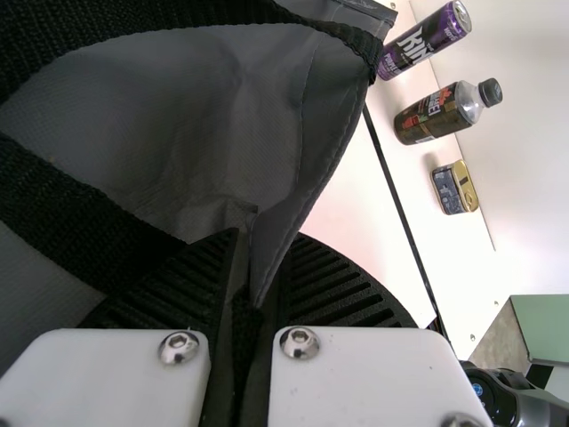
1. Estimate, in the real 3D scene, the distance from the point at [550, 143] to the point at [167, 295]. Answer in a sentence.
The real-world distance between the point at [550, 143] and the point at [167, 295] is approximately 0.793 meters.
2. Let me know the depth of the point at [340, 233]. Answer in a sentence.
Measured from the camera, the point at [340, 233] is 0.476 meters away.
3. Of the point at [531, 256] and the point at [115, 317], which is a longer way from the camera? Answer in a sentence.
Between the point at [115, 317] and the point at [531, 256], the one that lies farther from the camera is the point at [531, 256].
